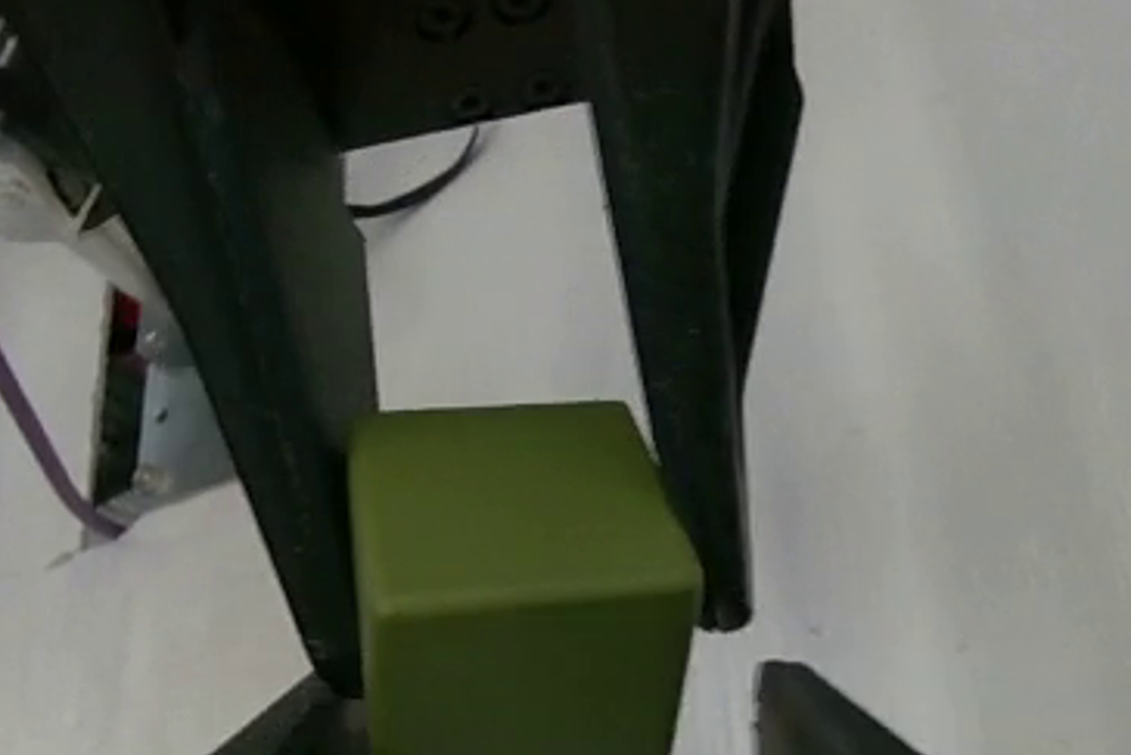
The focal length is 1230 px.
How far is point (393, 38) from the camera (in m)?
0.148
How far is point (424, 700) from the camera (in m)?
0.115
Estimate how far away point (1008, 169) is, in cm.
38.0
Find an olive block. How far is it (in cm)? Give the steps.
Pixel: (526, 567)
Edges: (368, 699), (681, 678)
Size in the image = √((681 - 368)² + (699 - 678)²) = 314 px
Actual size ≈ 3.0 cm
Depth = focal length × actual size / size in the image = 1230 × 3.0 / 314 = 11.8 cm
